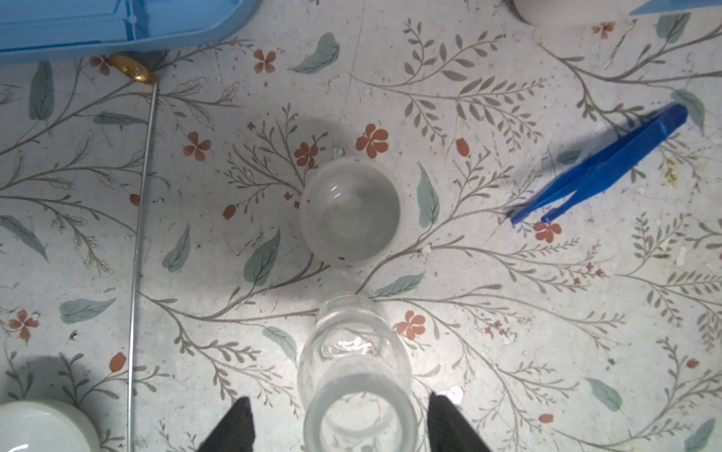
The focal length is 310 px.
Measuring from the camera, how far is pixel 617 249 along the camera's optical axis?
179 millimetres

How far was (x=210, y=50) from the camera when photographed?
0.158 metres

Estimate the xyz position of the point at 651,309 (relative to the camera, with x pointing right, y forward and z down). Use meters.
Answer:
(0.161, 0.182, 0.044)

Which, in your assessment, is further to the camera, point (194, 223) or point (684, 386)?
point (684, 386)

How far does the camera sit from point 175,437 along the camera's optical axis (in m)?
0.163

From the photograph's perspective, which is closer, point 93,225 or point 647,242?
point 93,225

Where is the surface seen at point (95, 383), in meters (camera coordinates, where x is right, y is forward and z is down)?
(-0.148, 0.158, 0.082)

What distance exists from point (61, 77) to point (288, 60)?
0.391 feet

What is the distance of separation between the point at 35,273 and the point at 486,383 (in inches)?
10.03

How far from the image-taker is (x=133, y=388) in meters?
0.160

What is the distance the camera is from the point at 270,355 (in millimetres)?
166

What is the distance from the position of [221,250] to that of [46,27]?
0.436ft

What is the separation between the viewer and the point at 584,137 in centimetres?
17.6

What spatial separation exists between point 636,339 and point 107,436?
302 mm

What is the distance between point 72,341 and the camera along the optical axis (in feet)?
0.514

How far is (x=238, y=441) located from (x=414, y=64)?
17.0 cm

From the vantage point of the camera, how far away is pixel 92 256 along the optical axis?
15.6 centimetres

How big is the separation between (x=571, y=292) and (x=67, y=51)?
283 mm

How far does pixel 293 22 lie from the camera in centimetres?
16.1

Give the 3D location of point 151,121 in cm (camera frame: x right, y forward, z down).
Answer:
(-11.0, 15.5, -5.1)
